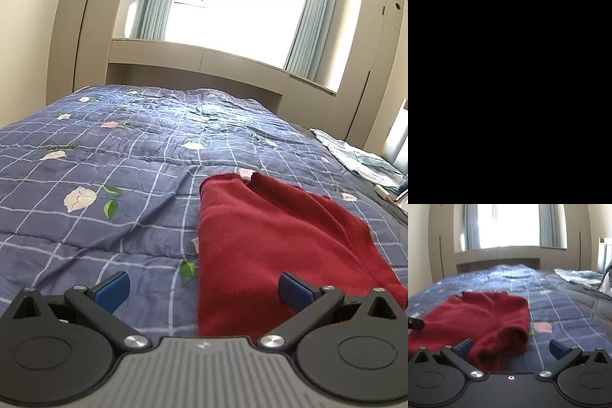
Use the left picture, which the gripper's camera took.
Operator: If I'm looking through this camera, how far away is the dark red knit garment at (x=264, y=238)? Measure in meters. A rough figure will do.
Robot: It's roughly 0.20 meters from the lens.
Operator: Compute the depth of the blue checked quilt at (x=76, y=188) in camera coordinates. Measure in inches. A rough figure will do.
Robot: It's about 11 inches away.
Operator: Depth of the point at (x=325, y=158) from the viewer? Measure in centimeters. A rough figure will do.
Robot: Roughly 65 centimeters.
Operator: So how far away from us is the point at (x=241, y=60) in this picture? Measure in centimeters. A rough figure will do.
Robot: About 148 centimeters.
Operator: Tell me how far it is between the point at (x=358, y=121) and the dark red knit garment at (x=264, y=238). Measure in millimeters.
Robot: About 2211 millimeters apart.
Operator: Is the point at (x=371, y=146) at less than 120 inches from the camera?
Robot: yes
